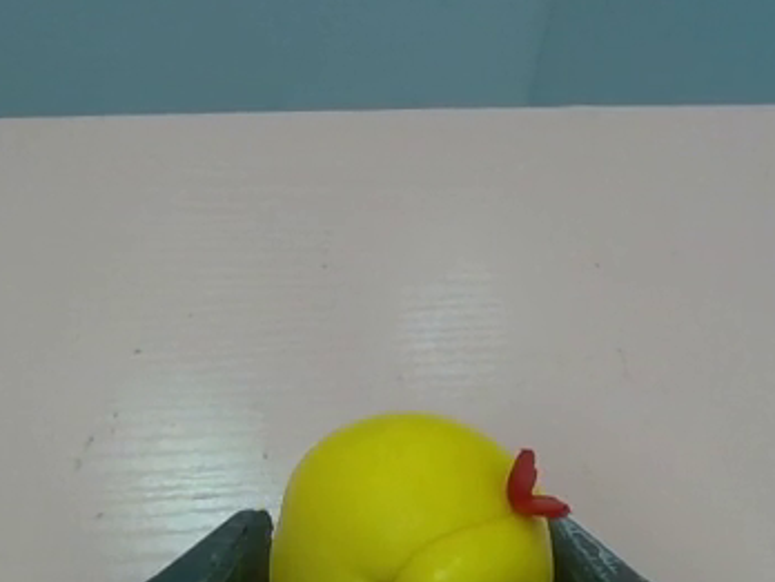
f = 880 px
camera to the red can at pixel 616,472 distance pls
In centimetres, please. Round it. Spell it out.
not in frame
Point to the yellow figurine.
401,527
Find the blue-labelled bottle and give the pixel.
can't see any blue-labelled bottle
